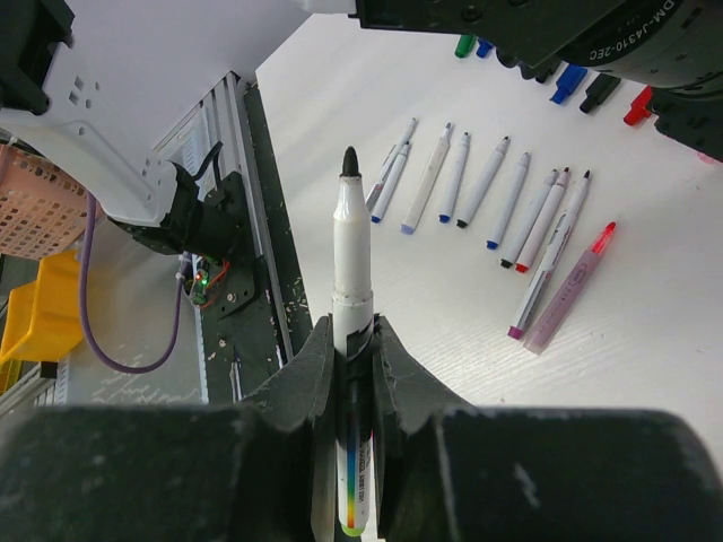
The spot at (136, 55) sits 64 centimeters from the camera.
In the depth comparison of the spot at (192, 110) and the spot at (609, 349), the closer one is the spot at (609, 349).
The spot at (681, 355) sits 26 centimeters from the camera.
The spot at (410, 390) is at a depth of 8 centimeters.
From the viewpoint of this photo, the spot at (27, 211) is 76 centimeters away.
